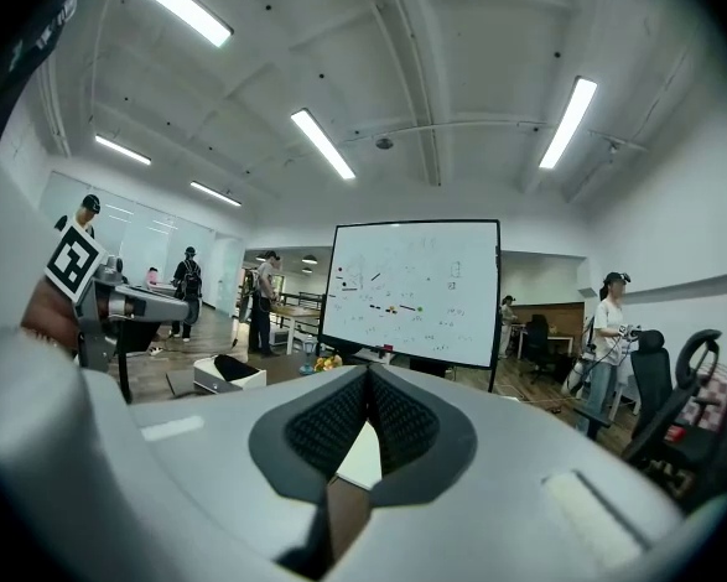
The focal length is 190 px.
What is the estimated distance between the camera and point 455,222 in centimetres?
107.8

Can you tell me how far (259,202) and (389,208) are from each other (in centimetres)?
422.4

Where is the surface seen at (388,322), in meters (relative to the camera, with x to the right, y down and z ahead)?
(0.163, 0.210, 1.225)

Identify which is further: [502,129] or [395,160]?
[395,160]

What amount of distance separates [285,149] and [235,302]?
4372 mm

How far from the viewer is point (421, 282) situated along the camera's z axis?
115.0 centimetres

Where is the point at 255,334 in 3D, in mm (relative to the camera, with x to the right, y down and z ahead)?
(-1690, 706, 2716)

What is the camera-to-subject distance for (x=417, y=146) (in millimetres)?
2394

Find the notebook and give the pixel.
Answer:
[363,455]

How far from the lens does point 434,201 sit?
2.995 m

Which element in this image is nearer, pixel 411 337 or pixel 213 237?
pixel 411 337

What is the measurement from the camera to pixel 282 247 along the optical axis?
14.400ft

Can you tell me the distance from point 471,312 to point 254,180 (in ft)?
17.610

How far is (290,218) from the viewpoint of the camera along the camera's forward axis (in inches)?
171.92

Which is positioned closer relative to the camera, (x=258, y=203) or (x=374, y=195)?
(x=374, y=195)

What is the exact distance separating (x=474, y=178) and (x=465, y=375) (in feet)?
11.374

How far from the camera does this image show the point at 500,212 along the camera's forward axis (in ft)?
8.272

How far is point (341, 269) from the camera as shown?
1.427m
